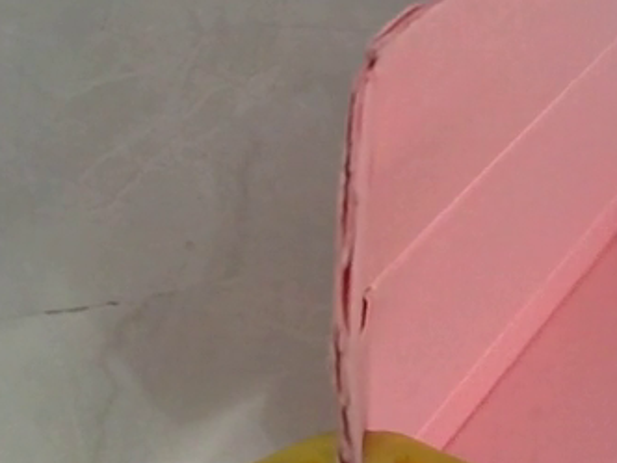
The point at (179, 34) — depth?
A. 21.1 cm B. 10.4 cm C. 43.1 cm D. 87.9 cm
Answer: A. 21.1 cm
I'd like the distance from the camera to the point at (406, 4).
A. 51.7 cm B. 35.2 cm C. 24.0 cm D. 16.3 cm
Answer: C. 24.0 cm
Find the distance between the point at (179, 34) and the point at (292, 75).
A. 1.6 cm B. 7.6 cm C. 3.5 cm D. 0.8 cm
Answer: C. 3.5 cm
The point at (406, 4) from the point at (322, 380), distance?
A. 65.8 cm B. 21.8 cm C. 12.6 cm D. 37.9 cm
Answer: C. 12.6 cm
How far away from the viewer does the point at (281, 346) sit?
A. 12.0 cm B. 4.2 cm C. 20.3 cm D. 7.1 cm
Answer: C. 20.3 cm
